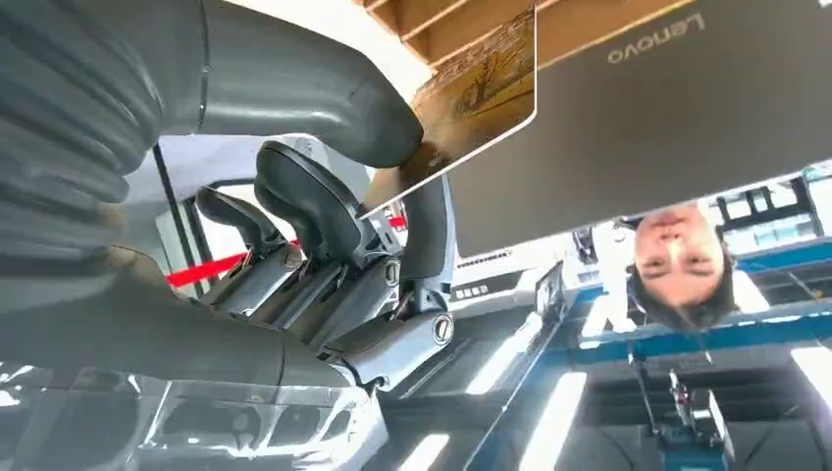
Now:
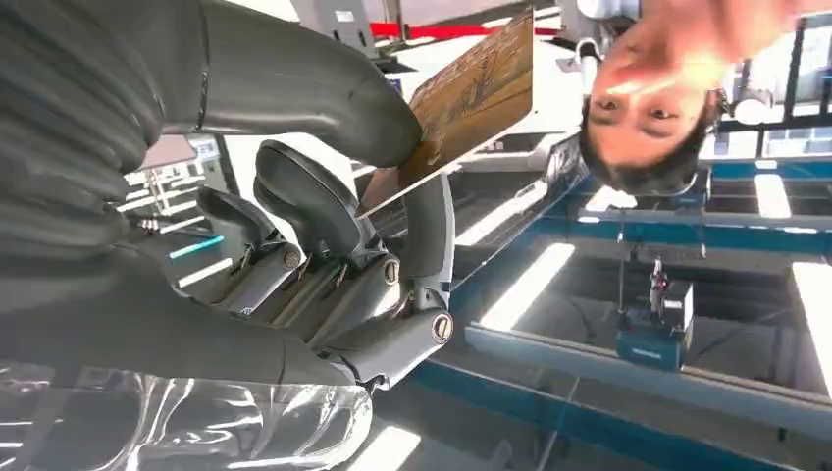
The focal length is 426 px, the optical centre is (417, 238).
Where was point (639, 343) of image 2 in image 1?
[685, 461]
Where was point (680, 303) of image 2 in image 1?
[708, 412]
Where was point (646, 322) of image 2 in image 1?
[683, 438]
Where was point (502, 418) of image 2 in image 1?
out of view
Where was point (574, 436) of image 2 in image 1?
out of view
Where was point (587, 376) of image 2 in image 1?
out of view
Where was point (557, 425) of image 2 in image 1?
out of view
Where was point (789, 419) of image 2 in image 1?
out of view
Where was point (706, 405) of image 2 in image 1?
out of view
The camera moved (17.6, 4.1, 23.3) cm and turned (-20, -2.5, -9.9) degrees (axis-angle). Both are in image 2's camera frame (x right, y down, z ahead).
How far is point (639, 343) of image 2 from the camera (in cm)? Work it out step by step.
Match in image 1: (685, 461)
Lens distortion: small
Without the rotation = (685, 461) rotated by (20, 2.5, 9.9) degrees = (650, 337)
Shift in x = 650 - 639 = 11 px
Pixels from centre = 650 - 417 = 233 px
Depth = (focal length * move right - pixels from centre * move ahead) / shift = (426 * 17.6 - 233 * 23.3) / 11 = (7497.6 - 5428.9) / 11 = 2068.7 / 11 = 188.1 cm
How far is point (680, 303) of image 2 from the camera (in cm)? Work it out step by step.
Match in image 1: (708, 412)
Lens distortion: small
Without the rotation = (708, 412) rotated by (20, 2.5, 9.9) degrees = (687, 302)
Shift in x = 687 - 680 = 7 px, too small to triangulate
Depth ~ 180.3 cm
